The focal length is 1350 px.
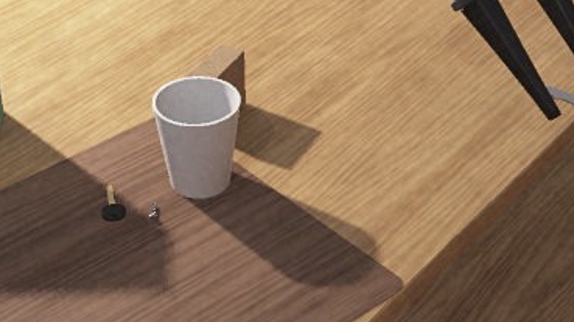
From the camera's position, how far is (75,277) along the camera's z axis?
1.178 meters

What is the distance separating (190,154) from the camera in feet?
4.027

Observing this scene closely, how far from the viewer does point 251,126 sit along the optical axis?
136.2 cm

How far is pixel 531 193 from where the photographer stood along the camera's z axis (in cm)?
233.1

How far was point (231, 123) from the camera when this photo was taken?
122.3cm

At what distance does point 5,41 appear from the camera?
4.901 feet

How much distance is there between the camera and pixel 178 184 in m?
1.264
